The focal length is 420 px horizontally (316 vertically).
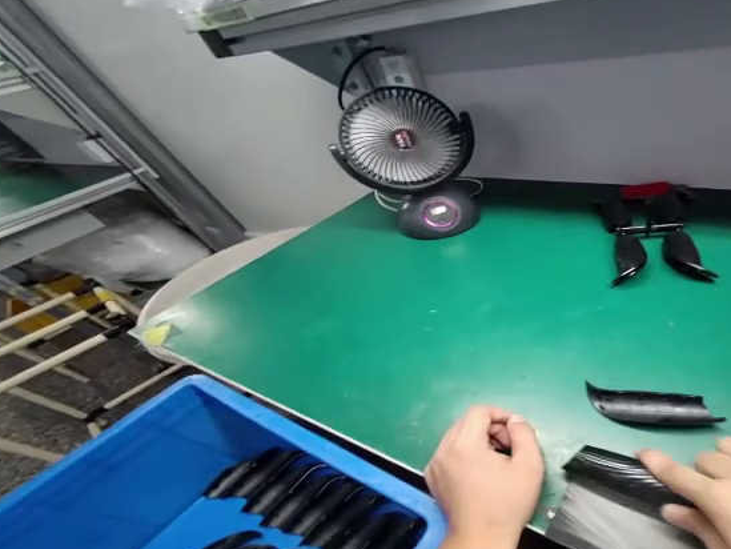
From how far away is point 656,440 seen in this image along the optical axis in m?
0.27

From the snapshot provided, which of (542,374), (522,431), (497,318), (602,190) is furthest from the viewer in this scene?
(602,190)

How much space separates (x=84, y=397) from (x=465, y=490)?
8.038 ft

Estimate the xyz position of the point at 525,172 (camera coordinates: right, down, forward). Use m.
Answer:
(0.290, -0.250, 0.748)

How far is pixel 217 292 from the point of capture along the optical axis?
792 millimetres

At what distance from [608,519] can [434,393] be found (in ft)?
0.67

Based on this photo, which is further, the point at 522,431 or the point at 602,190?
the point at 602,190

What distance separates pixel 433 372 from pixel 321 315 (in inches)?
9.17

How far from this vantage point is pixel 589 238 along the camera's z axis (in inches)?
21.06

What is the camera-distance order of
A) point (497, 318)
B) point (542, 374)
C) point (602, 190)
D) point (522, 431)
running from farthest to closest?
point (602, 190) > point (497, 318) > point (542, 374) > point (522, 431)

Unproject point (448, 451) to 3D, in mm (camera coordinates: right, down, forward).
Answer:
(59, 172, 296)

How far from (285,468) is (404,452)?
12.41 inches

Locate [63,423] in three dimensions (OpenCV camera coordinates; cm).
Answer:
(-125.2, 87.6, 227.0)

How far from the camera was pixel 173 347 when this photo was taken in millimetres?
673

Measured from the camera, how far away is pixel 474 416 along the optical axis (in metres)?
0.31

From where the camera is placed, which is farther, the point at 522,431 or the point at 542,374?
the point at 542,374

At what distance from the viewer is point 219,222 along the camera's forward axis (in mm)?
1986

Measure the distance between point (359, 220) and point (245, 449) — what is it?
0.53m

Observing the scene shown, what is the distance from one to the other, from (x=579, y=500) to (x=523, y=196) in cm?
62.2

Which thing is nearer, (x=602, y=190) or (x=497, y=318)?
(x=497, y=318)

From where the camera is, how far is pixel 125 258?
243.4 cm

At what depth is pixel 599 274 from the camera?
462 millimetres

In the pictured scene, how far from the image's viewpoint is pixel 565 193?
67.3cm
